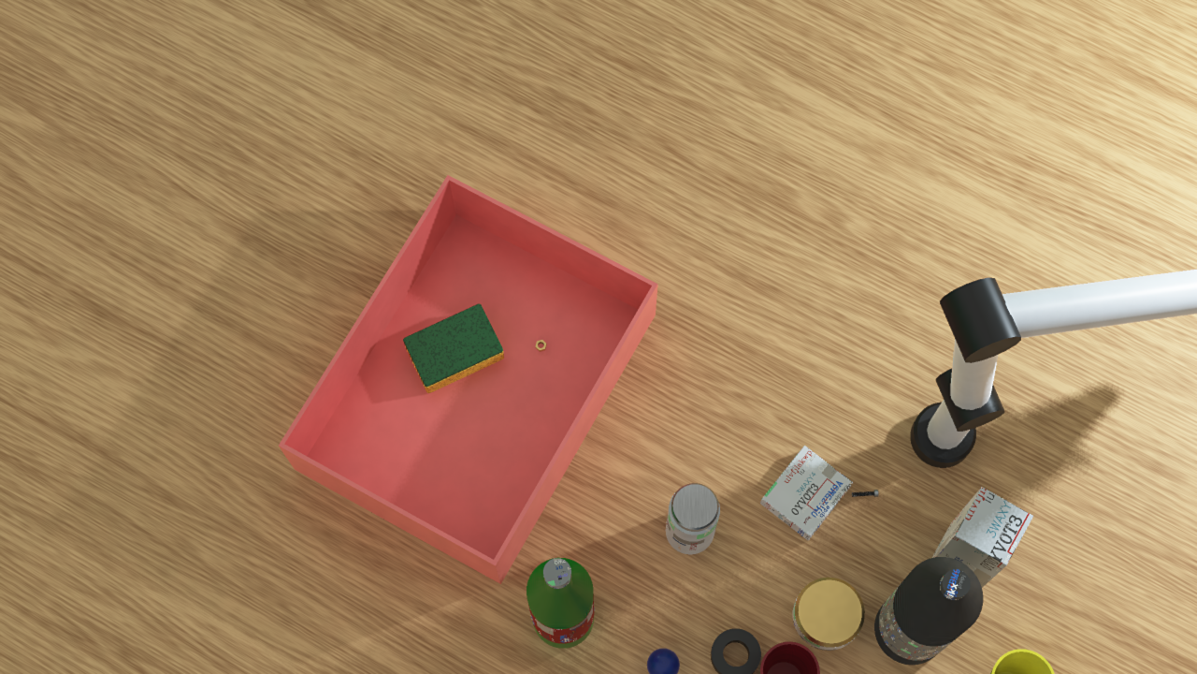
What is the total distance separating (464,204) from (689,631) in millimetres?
611

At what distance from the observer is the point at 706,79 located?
2.483 meters

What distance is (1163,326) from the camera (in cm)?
237.4

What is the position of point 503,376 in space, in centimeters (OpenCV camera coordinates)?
(-12.1, 5.1, 235.3)

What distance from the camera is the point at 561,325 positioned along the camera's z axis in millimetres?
2374

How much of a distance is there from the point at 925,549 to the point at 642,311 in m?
0.459

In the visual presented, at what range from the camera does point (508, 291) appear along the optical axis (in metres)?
2.388

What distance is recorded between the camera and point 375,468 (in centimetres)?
231.7

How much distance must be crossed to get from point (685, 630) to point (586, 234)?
20.97 inches

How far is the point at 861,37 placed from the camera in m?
2.501

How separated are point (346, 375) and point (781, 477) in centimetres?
55.8

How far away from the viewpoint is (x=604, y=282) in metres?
2.351

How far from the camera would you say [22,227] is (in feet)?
7.944

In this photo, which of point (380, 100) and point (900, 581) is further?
point (380, 100)

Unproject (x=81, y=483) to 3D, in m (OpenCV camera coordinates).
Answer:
(-0.649, 0.184, 2.315)

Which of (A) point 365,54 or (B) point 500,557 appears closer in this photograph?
(B) point 500,557

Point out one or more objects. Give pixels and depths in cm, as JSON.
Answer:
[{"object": "sponge", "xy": [454, 348], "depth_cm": 232.7}, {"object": "box", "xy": [806, 492], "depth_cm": 228.0}]
